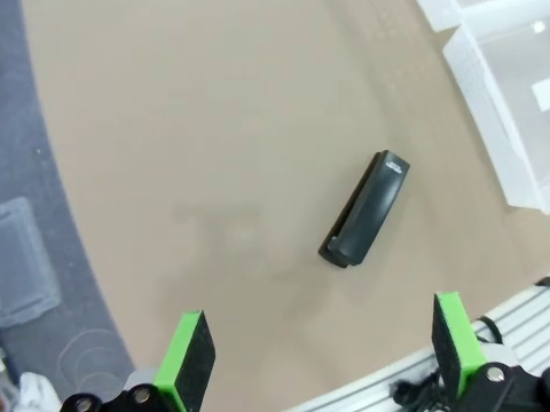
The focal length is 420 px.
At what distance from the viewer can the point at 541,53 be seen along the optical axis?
0.429 metres

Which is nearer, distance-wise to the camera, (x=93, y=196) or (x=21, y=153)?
(x=93, y=196)

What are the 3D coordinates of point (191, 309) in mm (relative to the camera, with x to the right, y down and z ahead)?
(-82, 103, 399)

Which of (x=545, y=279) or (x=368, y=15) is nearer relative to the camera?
(x=368, y=15)

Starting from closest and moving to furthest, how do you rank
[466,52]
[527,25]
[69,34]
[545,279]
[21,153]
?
[466,52] → [69,34] → [527,25] → [545,279] → [21,153]

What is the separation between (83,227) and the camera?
39.6cm

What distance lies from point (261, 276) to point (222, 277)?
3.8cm

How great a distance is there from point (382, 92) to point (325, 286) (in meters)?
0.210

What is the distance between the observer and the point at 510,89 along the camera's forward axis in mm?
424

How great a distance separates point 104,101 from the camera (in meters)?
0.401

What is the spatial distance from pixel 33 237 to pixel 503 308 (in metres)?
1.337

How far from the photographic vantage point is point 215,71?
0.408 metres

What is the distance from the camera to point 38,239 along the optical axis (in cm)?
123.0

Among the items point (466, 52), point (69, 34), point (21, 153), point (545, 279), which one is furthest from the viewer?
point (21, 153)

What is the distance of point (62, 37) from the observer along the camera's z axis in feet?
1.312

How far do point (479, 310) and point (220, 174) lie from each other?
0.317 m

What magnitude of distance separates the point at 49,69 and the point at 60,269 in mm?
1016

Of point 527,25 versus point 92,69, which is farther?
point 527,25

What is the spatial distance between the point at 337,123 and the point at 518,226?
0.792ft

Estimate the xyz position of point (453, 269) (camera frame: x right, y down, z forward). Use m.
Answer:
(0.191, 0.069, 0.414)

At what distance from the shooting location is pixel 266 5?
41.3 centimetres

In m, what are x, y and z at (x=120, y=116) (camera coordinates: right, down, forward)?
(-0.159, -0.092, 0.402)

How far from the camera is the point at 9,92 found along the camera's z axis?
4.147 ft
